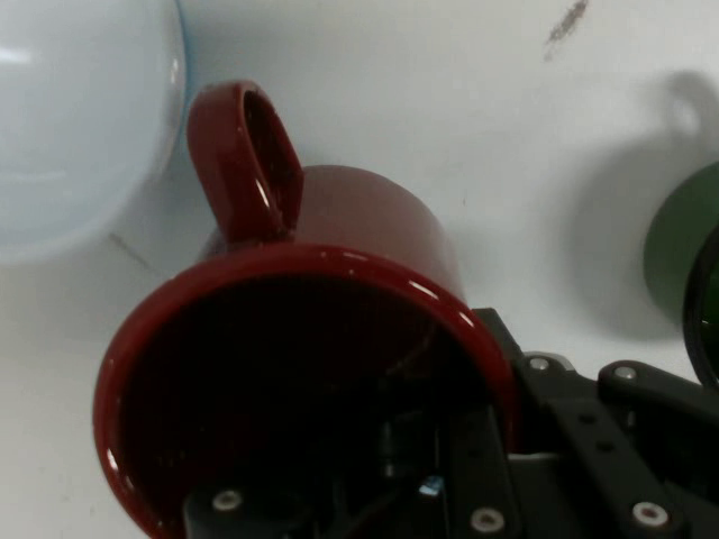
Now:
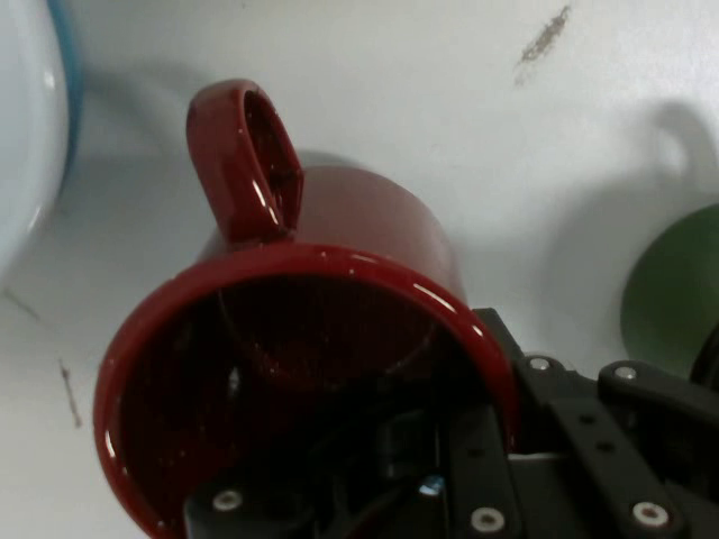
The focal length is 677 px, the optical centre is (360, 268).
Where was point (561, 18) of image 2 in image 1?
[582, 3]
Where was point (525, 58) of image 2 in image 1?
[552, 38]
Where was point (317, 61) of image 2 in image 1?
[375, 44]
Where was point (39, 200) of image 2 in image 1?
[151, 160]
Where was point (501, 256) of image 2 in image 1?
[534, 211]
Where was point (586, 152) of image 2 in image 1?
[608, 117]
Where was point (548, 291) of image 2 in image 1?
[577, 242]
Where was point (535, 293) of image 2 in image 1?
[565, 244]
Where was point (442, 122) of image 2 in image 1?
[480, 94]
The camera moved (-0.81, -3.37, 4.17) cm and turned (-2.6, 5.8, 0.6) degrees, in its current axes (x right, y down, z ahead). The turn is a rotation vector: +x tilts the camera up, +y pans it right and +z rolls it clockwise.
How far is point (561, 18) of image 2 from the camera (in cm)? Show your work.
In image 1: (582, 3)
Lens distortion: small
With the camera's turn undone = (582, 3) rotated by (2.6, -5.8, -0.6) degrees = (509, -27)
Shift in x = 509 - 561 = -52 px
Pixels from centre = 509 - 360 = 149 px
Depth = (focal length * move right - pixels from centre * move ahead) / shift = (677 * (-0.81) - 149 * 4.17) / (-52) = (-548.37 - 621.33) / (-52) = -1169.7 / (-52) = 22.5 cm
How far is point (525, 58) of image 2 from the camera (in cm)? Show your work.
In image 1: (552, 38)
Lens distortion: small
With the camera's turn undone = (552, 38) rotated by (2.6, -5.8, -0.6) degrees = (480, 7)
Shift in y = 7 - 58 = -51 px
Pixels from centre = 7 - 268 = -261 px
Depth = (focal length * move down - pixels from centre * move ahead) / shift = (677 * (-3.37) - (-261) * 4.17) / (-51) = (-2281.49 - (-1088.37)) / (-51) = -1193.12 / (-51) = 23.4 cm
